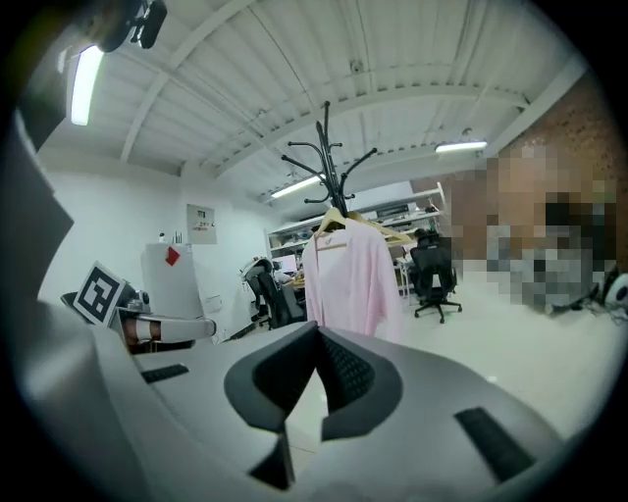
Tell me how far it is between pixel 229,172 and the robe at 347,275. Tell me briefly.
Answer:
They're about 2.76 meters apart.
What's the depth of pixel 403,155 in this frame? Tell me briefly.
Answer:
It's 2.52 meters away.
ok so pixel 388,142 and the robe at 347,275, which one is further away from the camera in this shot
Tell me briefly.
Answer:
I'd go with pixel 388,142.
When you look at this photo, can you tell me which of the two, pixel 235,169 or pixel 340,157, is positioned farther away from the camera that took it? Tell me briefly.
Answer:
That would be pixel 340,157.
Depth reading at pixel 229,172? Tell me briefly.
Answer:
About 2.21 meters from the camera.
